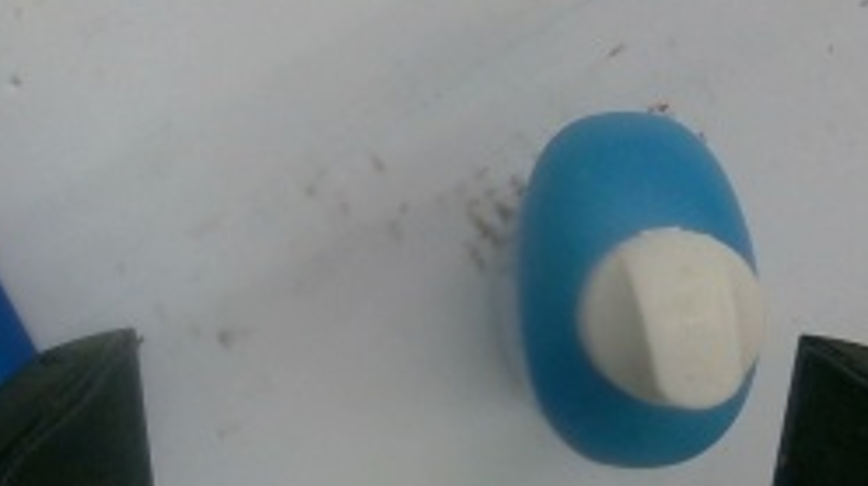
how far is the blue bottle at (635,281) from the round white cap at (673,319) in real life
Roughly 1.0 cm.
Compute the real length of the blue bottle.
8.2 cm end to end.
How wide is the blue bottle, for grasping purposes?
About 4.9 cm across.
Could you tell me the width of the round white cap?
Roughly 3.2 cm.
